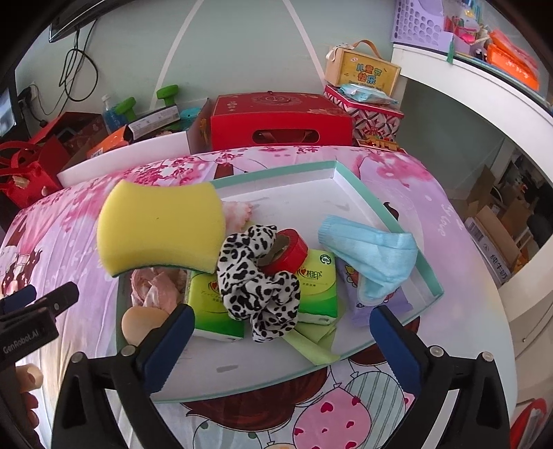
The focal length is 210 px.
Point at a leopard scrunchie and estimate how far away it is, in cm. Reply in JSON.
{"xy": [259, 287], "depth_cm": 11.9}
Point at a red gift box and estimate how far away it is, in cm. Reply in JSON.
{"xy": [280, 121], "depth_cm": 41.1}
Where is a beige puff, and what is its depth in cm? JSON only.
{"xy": [138, 321], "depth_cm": 13.0}
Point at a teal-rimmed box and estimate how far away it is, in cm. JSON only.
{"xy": [349, 180], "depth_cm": 27.4}
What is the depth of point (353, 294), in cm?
16.8
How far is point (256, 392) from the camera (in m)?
0.14
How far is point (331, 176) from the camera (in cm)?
30.1
